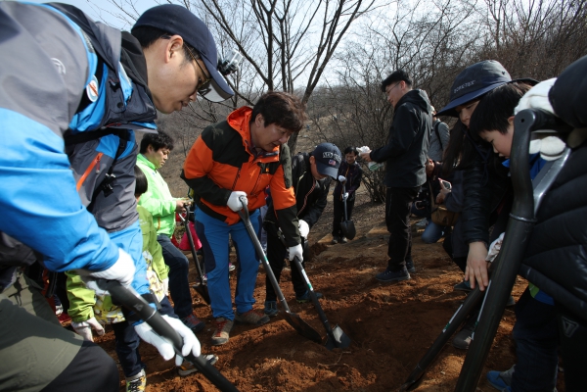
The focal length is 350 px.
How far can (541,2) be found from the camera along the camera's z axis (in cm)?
784

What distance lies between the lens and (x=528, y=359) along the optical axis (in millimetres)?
1840

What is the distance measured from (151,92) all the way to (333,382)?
218cm

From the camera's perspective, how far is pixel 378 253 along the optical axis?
522cm

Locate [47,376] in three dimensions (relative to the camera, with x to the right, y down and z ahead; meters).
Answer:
(-0.80, 0.59, 1.13)

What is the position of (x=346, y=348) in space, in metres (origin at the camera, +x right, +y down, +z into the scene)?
(0.45, 1.28, 2.93)

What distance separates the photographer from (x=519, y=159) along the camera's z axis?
4.17ft

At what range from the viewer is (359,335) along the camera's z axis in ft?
10.2

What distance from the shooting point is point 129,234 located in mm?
1883

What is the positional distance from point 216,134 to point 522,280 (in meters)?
3.39

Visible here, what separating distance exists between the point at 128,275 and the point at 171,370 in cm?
186

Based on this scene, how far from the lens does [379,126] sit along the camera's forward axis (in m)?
8.37

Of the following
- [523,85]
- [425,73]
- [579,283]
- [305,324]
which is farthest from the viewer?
[425,73]

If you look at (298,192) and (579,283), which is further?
(298,192)

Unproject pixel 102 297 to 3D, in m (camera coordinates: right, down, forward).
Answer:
(-1.34, 0.71, 2.43)

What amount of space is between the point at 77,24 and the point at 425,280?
12.5 feet

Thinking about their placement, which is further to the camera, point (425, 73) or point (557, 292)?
point (425, 73)

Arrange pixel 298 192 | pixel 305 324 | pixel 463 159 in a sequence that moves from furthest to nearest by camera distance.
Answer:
pixel 298 192 > pixel 305 324 > pixel 463 159

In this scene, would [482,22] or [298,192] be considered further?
[482,22]

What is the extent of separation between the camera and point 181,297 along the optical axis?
3537mm

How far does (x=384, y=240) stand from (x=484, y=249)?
3870 mm

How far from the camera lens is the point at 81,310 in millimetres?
2336

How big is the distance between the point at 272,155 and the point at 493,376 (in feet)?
7.63
